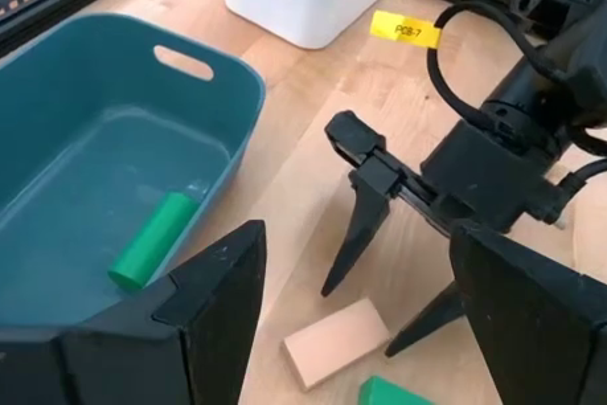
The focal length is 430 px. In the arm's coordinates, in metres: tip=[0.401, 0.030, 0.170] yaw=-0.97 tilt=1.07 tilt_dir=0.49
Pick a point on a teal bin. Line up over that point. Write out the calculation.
Teal bin: pixel (48, 180)
Going straight down, the gripper lands at: (276, 402)
Offset right in the image ≈ -0.165 m
Offset up in the image ≈ 0.126 m
Image right, in the arm's axes = (cos(yaw), sin(yaw)) = (cos(-0.97), sin(-0.97)) = (0.565, -0.825)
Image up, in the arm's axes = (-sin(yaw), cos(yaw)) = (0.825, 0.565)
Move = offset right × image right + offset up × image up = -0.165 × (0.565, -0.825) + 0.126 × (0.825, 0.565) = (0.011, 0.207) m
Goal = tip + move = (0.401, 0.030) + (0.011, 0.207) = (0.412, 0.237) m
Distance to move = √(0.011² + 0.207²) = 0.207 m
Lined up before the move (within 0.02 m)? 0.207 ≥ 0.02, so no
